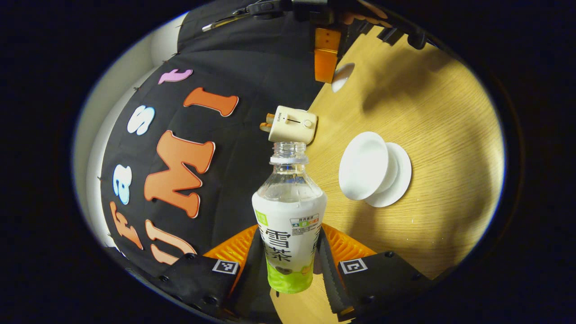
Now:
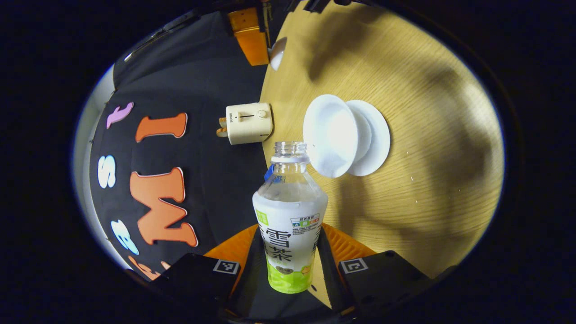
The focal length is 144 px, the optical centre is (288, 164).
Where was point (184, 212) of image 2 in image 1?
[199, 183]
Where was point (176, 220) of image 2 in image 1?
[187, 188]
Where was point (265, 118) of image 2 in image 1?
[309, 128]
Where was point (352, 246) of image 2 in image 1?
on the gripper
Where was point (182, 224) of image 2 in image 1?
[191, 193]
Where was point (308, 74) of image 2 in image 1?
[363, 104]
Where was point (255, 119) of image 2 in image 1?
[300, 127]
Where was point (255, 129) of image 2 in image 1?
[296, 135]
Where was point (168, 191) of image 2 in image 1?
[193, 160]
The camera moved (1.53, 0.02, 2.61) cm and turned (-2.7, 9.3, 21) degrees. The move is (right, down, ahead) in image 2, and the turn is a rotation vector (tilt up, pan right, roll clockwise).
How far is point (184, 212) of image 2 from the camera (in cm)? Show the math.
Same point in image 1: (199, 183)
Lens distortion: too large to triangulate
Estimated depth ≈ 43.0 cm
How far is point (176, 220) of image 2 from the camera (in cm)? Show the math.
Same point in image 1: (187, 188)
Lens distortion: too large to triangulate
Estimated depth ≈ 40.4 cm
